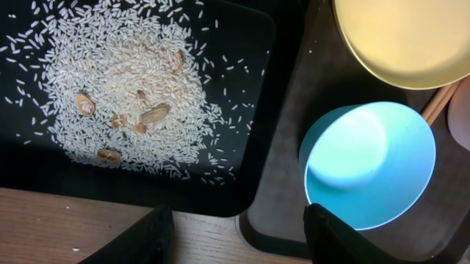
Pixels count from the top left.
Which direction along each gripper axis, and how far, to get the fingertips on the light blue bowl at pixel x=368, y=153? Right 0.138 m; down 0.057 m; forward 0.142 m.
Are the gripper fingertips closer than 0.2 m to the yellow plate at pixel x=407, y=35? Nope.
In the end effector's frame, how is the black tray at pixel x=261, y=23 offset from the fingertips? Right 0.022 m; up 0.067 m; forward 0.153 m.
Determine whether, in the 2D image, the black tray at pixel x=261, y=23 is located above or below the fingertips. Above.
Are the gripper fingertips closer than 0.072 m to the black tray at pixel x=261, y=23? Nope.
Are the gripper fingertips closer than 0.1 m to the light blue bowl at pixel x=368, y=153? Nope.
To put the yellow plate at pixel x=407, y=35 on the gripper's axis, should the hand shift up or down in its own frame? Up.
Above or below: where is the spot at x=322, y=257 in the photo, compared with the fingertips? Below.
